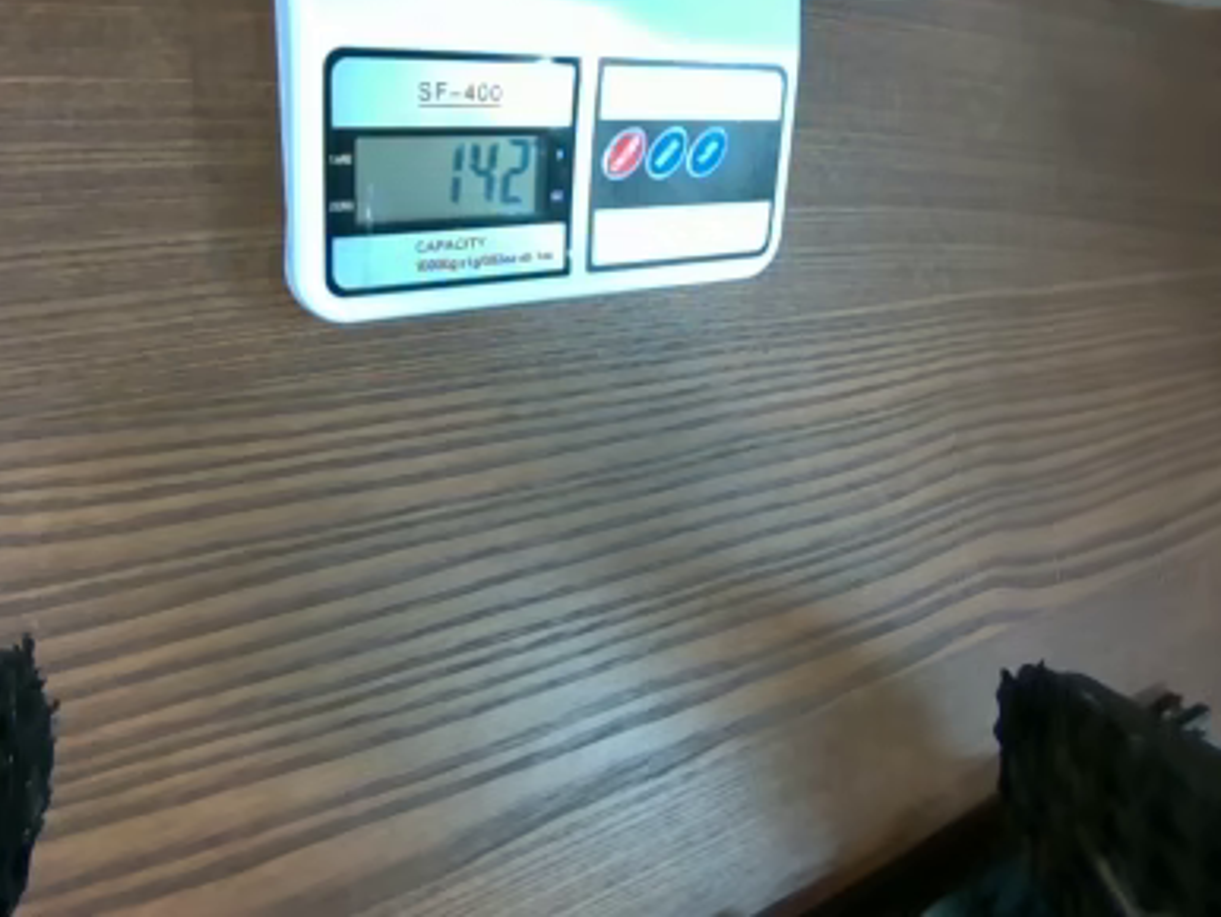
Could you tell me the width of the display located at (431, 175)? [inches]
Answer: 0.8 inches
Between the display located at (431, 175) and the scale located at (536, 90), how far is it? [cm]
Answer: 3.5 centimeters
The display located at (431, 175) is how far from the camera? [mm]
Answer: 241 millimeters
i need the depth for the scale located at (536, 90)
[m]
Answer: 0.251 meters
